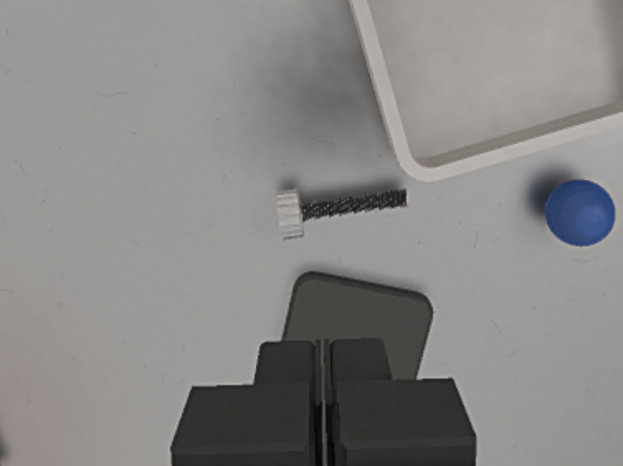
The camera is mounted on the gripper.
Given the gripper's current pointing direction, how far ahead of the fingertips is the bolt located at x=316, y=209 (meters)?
roughly 0.161 meters
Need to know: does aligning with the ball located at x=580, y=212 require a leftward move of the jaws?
nope
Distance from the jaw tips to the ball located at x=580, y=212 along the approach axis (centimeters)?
roughly 14.5 centimeters
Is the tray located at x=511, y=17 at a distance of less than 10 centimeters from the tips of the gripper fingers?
nope
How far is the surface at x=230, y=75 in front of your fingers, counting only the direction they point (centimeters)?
roughly 17.4 centimeters
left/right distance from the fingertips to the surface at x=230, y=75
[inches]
1.7 inches left
